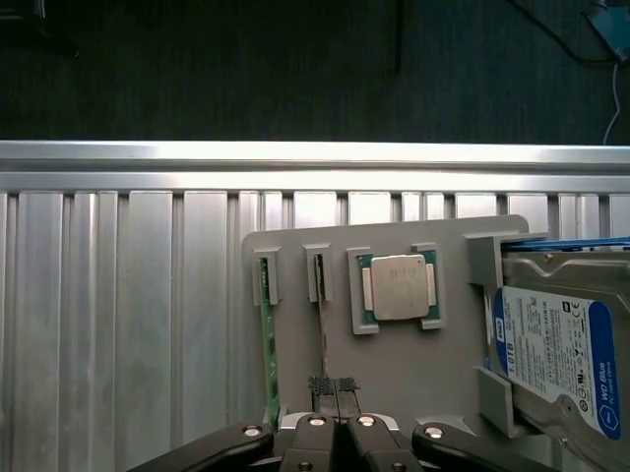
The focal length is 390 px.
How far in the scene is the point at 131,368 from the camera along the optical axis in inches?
10.98

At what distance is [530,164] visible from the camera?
290mm

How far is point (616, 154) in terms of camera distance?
0.293 m

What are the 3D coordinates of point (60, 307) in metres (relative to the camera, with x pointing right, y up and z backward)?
(-0.184, -0.048, -0.279)

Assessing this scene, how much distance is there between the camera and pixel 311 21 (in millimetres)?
1170

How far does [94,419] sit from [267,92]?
1040 millimetres

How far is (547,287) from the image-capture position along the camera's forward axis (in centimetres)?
20.0

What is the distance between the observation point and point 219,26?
1155mm

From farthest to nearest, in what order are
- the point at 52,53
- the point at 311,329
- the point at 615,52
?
the point at 615,52 → the point at 52,53 → the point at 311,329

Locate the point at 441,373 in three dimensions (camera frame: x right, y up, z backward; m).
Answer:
(0.091, -0.095, -0.276)

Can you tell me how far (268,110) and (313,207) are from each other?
940mm

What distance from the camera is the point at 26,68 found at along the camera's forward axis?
112.2 centimetres

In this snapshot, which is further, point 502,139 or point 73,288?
point 502,139

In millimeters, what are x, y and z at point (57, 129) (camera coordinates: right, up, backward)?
(-743, 323, -1111)

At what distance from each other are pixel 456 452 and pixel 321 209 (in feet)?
0.683

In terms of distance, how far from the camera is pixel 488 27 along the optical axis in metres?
1.205

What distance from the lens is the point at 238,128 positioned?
44.68 inches

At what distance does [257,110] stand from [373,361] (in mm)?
1009

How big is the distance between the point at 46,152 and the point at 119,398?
18.8cm

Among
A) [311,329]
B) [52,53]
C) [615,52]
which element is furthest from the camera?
[615,52]

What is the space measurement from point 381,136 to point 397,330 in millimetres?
972

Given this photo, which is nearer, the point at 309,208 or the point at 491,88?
the point at 309,208
